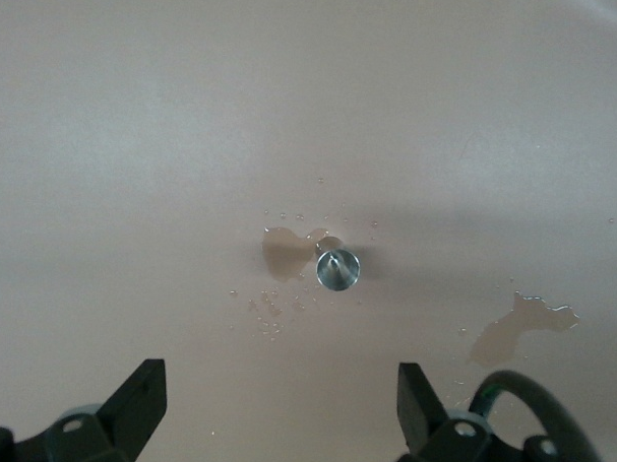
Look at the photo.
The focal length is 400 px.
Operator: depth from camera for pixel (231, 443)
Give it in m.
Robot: 0.583 m
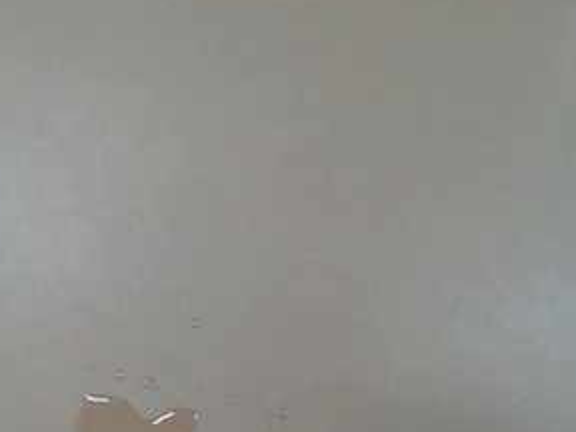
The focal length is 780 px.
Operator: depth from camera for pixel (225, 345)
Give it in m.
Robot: 0.587 m
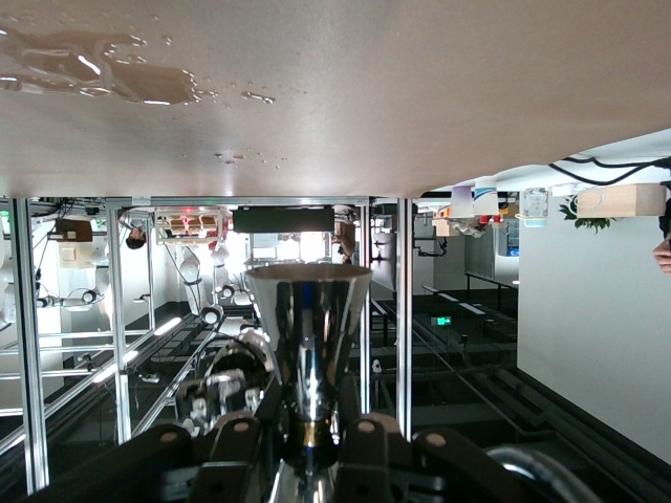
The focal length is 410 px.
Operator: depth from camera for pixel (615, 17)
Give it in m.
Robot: 0.194 m
